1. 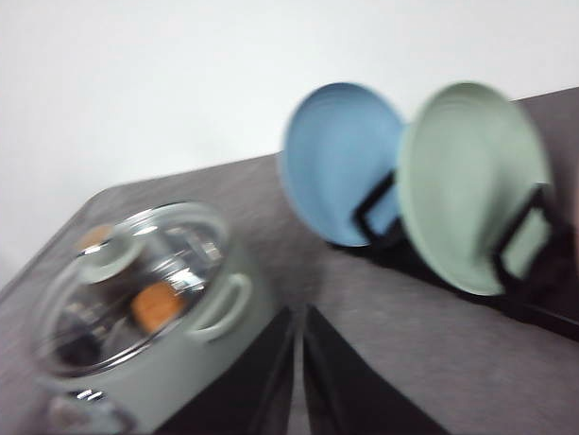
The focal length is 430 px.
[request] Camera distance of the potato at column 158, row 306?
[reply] roughly 18.3 inches
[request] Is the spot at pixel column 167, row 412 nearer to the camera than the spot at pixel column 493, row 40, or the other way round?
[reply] the spot at pixel column 167, row 412
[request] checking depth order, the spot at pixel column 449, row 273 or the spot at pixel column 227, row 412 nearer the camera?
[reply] the spot at pixel column 227, row 412
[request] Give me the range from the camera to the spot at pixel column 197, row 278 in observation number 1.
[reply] roughly 21.5 inches
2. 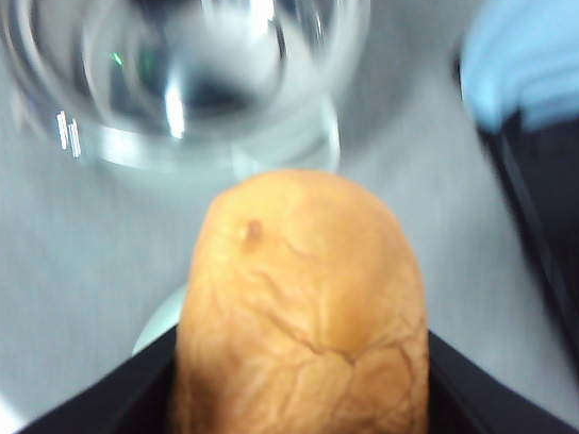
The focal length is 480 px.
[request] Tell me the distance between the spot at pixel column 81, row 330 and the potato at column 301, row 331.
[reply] roughly 14.6 inches
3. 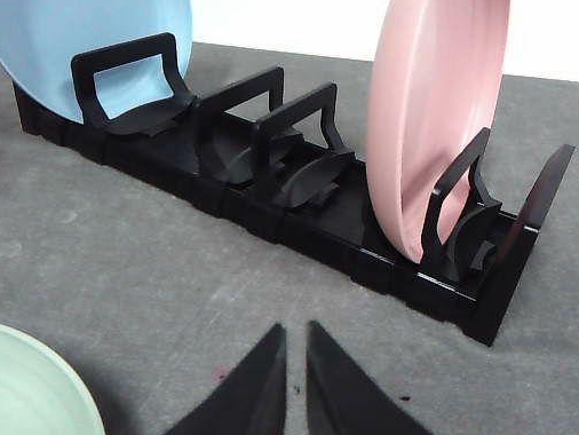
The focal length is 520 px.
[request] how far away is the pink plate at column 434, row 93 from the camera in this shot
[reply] roughly 13.4 inches
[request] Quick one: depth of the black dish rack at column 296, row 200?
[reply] roughly 13.9 inches
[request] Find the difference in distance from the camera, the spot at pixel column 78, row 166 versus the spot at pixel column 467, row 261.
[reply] roughly 3.1 inches
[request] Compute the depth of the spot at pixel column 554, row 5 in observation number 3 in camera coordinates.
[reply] roughly 24.3 inches
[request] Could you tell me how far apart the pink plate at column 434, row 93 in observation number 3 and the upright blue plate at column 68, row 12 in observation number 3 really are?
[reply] roughly 11.4 inches
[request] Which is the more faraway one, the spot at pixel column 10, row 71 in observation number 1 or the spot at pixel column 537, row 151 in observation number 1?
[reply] the spot at pixel column 10, row 71 in observation number 1
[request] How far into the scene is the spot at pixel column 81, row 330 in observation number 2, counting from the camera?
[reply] roughly 15.7 inches
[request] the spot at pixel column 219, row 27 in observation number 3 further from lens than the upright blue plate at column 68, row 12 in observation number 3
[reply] yes
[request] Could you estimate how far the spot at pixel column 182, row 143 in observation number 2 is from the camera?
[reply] roughly 11.4 inches
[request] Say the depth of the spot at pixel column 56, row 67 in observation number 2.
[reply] roughly 13.0 inches
